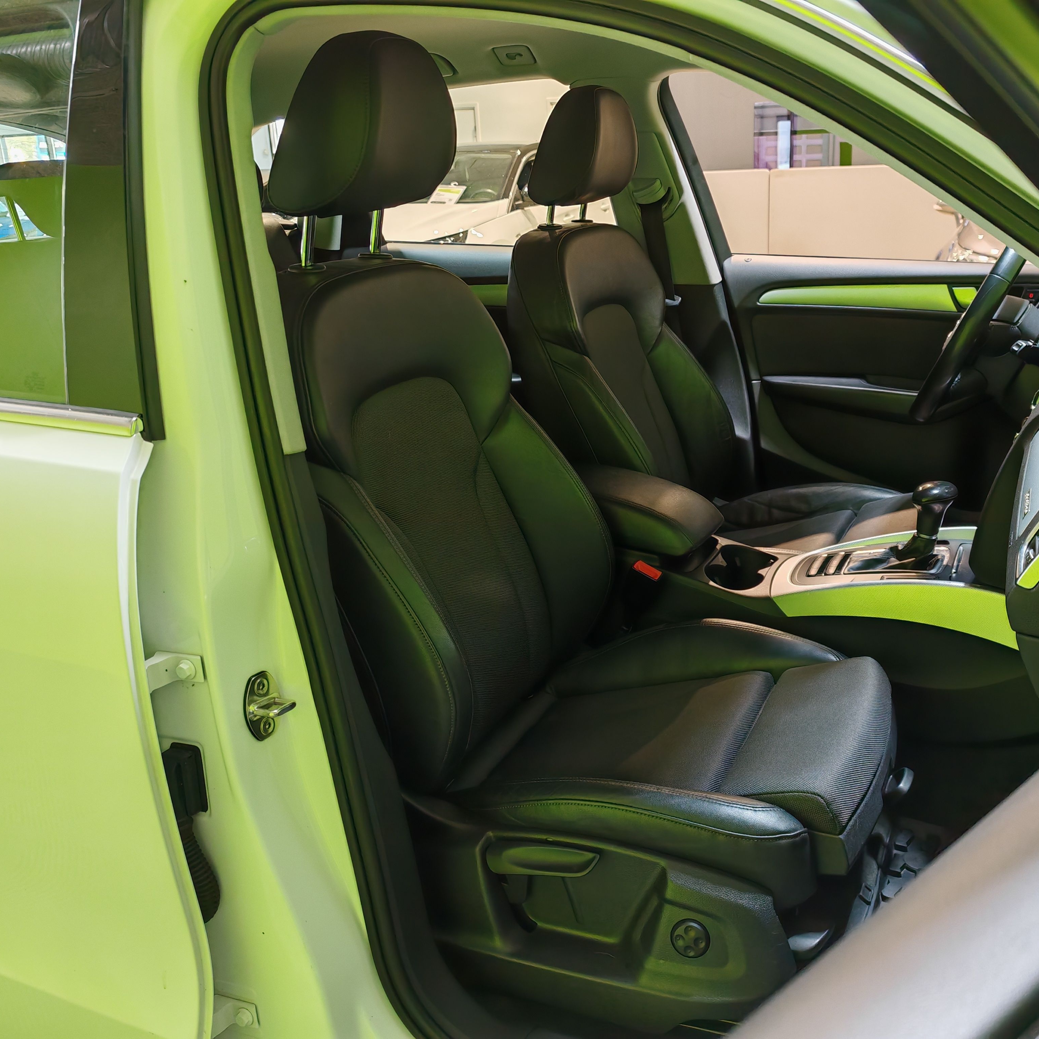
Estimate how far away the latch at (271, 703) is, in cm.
105.4
